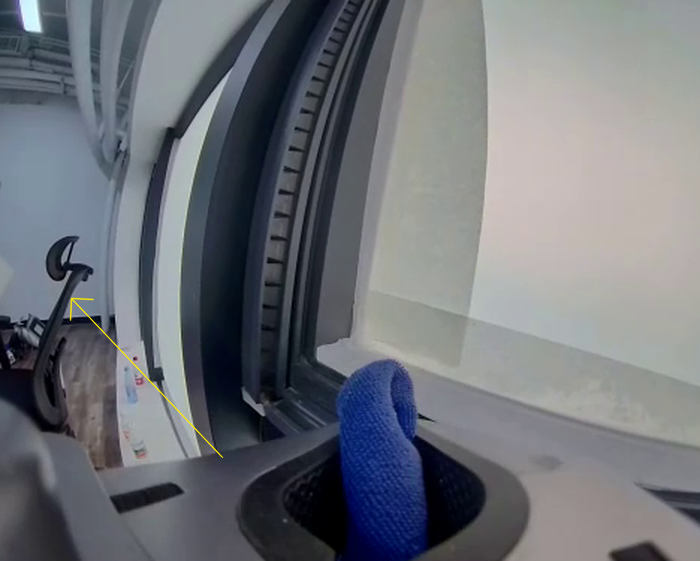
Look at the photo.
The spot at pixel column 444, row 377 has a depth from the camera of 13.9 cm.
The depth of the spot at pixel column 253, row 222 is 15.0 cm.
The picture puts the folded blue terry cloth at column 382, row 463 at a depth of 5.2 cm.
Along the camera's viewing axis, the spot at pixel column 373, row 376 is 8.4 cm out.
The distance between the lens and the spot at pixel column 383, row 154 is 17.9 cm.
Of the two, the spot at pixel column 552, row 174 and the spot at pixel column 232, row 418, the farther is the spot at pixel column 232, row 418.
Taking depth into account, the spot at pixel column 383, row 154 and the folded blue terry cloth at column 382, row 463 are 20.4 cm apart.
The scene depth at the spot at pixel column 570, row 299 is 9.4 cm.
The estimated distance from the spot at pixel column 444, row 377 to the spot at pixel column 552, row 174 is 15.5 cm.
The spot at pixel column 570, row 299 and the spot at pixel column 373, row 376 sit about 12.3 cm from each other.
